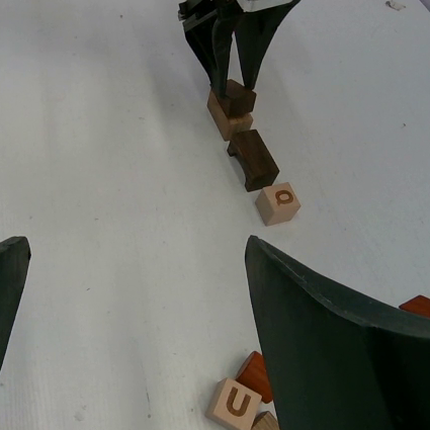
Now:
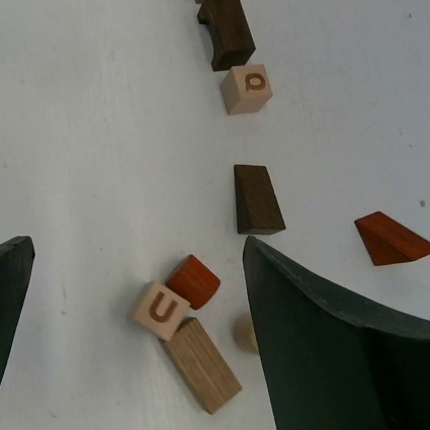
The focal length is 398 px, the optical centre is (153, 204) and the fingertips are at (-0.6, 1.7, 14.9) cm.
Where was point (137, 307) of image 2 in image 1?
[215, 404]
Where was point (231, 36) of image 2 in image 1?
[257, 164]
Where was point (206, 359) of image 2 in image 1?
out of view
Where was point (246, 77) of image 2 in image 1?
[276, 194]
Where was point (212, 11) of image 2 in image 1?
[239, 146]
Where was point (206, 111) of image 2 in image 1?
[247, 225]
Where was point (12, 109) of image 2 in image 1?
[90, 242]
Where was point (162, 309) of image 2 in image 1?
[237, 403]
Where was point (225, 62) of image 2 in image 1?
[256, 183]
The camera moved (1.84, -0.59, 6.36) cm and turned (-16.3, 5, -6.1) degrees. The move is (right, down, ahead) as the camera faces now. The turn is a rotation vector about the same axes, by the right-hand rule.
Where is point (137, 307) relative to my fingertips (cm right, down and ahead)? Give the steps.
In image 1: (215, 404)
Lens distortion: small, but the point shifts too little to triangulate reliably
Depth by eye ~ 26.7 cm
Right of the camera = (x - centre x) * depth / focal length = (137 - 153) * 26.7 / 398 = -1.1 cm
Down from the camera = (y - centre y) * depth / focal length = (307 - 204) * 26.7 / 398 = 6.9 cm
Offset = (right, down, depth) - fingertips = (-1.1, 6.9, 26.7) - (-0.6, 1.7, 14.9) = (-0.5, 5.2, 11.8) cm
If I closed now, would that point be between the fingertips? no
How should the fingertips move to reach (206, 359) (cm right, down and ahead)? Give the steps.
In image 1: out of view, so can't triangulate
Depth by eye ~ 27.6 cm
Right of the camera ~ 3.8 cm
Down from the camera ~ 10.9 cm
Offset = (right, down, depth) - fingertips = (3.8, 10.9, 27.6) - (-0.6, 1.7, 14.9) = (4.4, 9.2, 12.7) cm
If I closed now, would that point be between the fingertips? no
